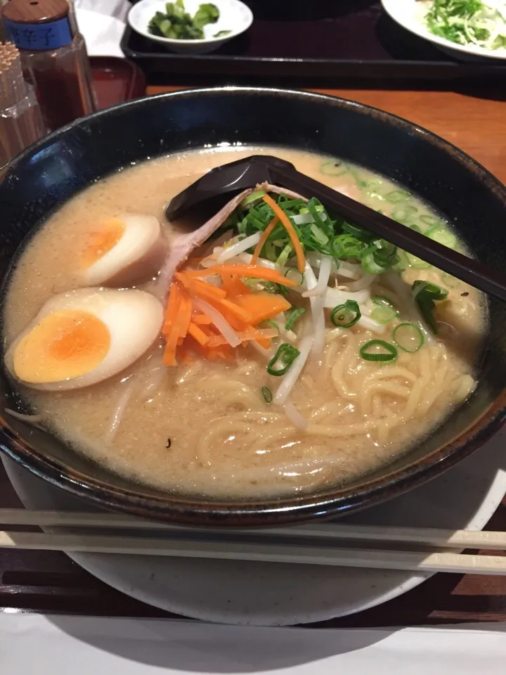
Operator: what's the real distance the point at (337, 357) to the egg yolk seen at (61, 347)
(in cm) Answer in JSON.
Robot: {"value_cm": 8.9}
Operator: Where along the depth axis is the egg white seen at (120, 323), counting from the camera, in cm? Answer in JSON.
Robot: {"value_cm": 25.2}
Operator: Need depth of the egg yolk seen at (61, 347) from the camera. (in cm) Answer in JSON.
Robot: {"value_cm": 24.5}
